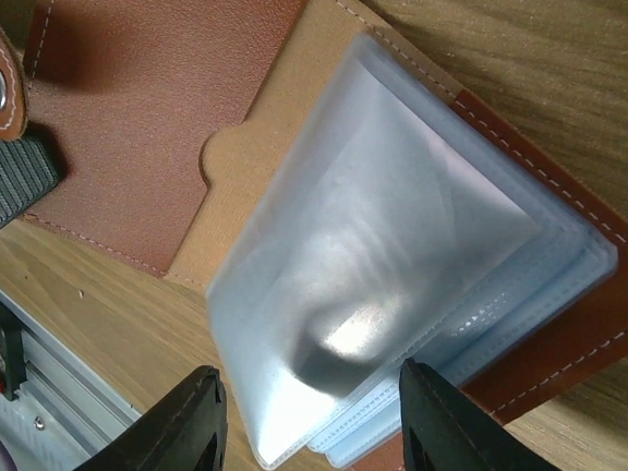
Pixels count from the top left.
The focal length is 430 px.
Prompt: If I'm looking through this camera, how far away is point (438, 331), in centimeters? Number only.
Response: 8.7

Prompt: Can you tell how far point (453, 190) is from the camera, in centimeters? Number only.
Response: 8.1

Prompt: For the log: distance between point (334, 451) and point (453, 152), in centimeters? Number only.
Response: 8.4

